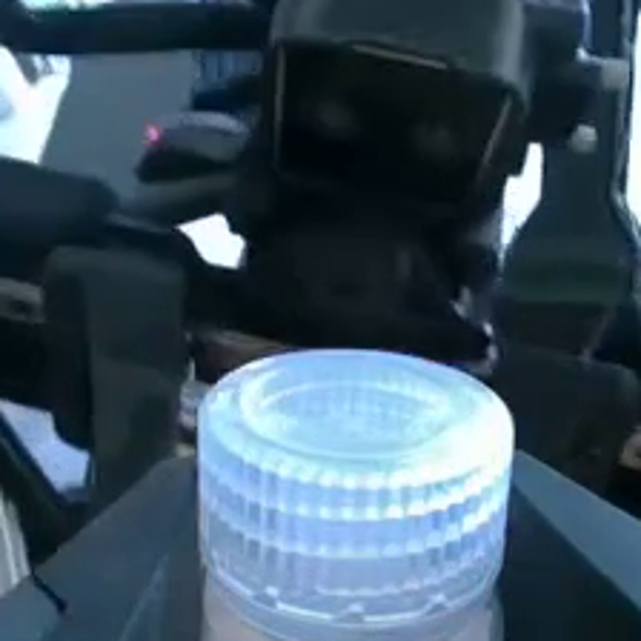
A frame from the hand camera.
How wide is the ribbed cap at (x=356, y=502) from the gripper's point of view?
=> It measures about 2.9 centimetres.
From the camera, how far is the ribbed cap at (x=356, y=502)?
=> Maybe 7.9 centimetres.
